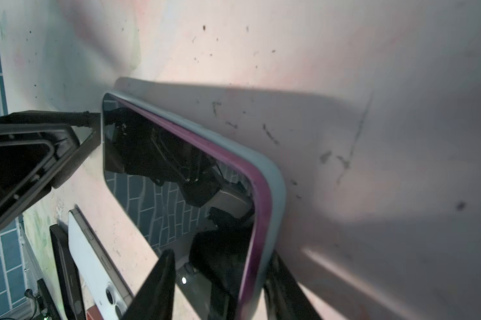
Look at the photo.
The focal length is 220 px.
(1) What move do the gripper fingers need, in their own frame, to reach the pale blue-grey soft phone case at (275,188) (centimeters)?
Solution: 2.5 to the right / 3.2 up / 0.5 forward
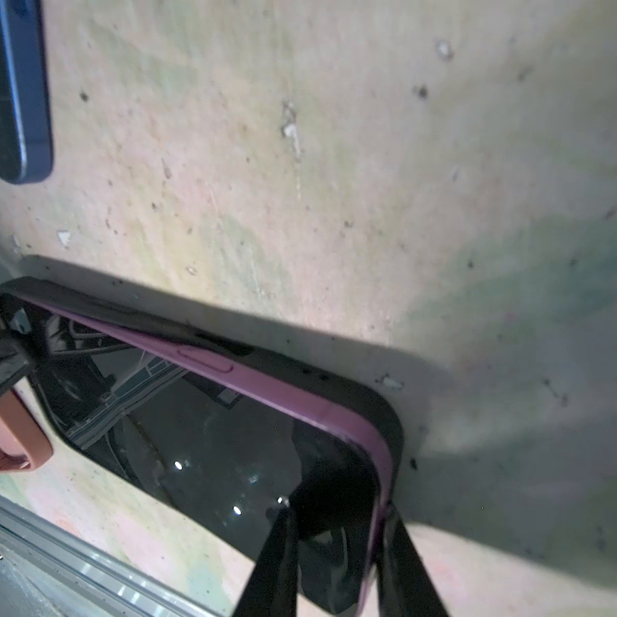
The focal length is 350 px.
(2) What move do the gripper fingers need, in their own frame, to reach the black case at (159,314) (centimeters)?
Solution: 5.3 to the left / 4.0 up / 3.9 forward
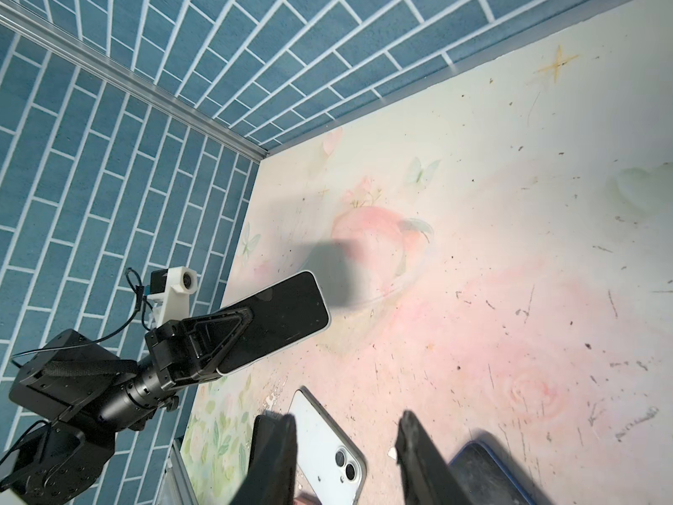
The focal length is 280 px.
(3) What move do the gripper fingers need, in their own frame, to reach the white phone at (326,455) (centimeters)?
Solution: 1.8 to the left / 25.3 down / 14.4 forward
